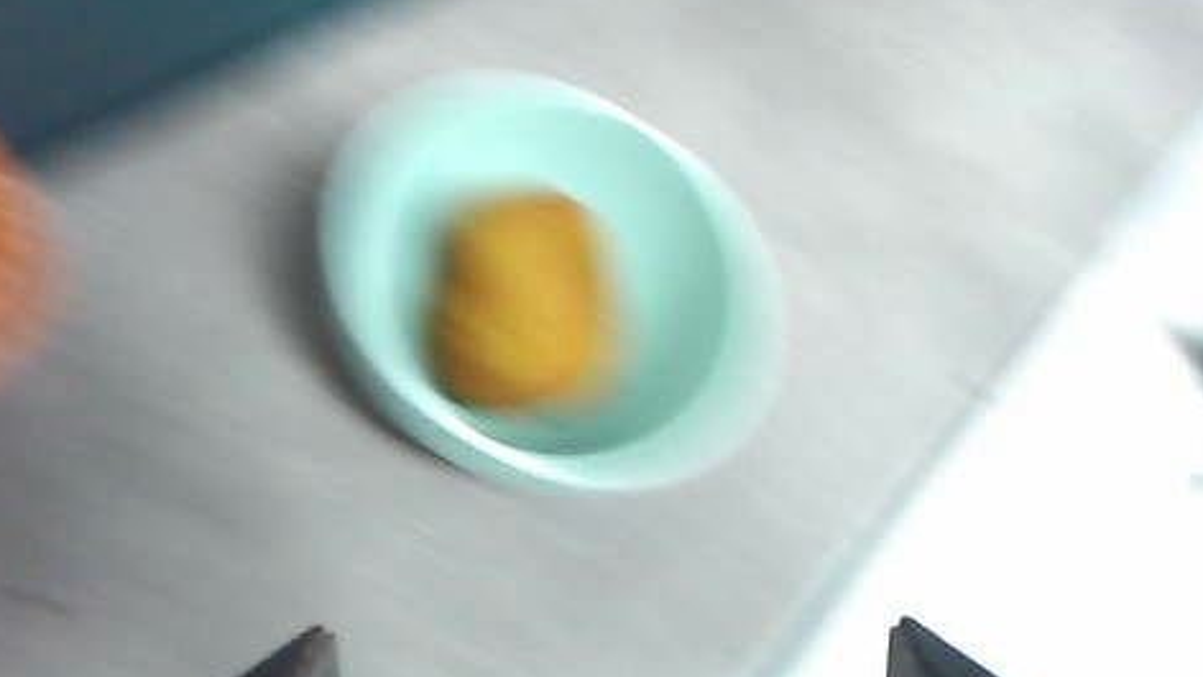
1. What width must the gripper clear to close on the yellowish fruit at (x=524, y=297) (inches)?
Approximately 2.0 inches.
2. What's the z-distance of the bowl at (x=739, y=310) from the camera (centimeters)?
Approximately 34.1 centimeters.
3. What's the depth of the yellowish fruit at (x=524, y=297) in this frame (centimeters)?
Approximately 31.7 centimeters.
